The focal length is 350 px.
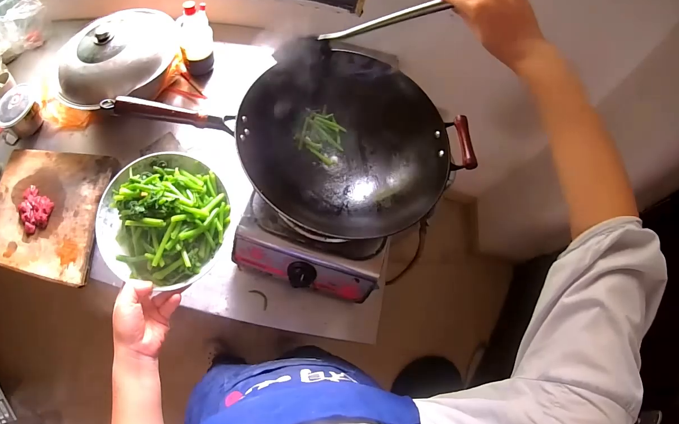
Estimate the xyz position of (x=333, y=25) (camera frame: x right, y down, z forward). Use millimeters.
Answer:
(2, -502, 835)

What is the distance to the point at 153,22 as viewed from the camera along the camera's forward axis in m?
0.619

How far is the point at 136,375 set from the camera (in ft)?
1.090

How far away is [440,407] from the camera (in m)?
0.268

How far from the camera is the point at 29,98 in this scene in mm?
569

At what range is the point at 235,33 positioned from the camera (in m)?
0.830

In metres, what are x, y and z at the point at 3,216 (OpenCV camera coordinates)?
(-0.791, 0.011, 0.527)

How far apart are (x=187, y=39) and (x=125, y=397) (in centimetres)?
73.7

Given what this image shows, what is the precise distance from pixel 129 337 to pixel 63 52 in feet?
2.438

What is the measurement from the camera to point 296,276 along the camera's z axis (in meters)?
0.610

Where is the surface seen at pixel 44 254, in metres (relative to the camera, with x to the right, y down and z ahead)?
(-0.624, 0.096, 0.534)

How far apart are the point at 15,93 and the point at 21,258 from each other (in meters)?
0.441

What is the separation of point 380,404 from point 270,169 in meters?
0.379

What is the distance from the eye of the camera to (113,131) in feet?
2.263

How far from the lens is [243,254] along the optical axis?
617mm

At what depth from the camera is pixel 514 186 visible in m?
1.633
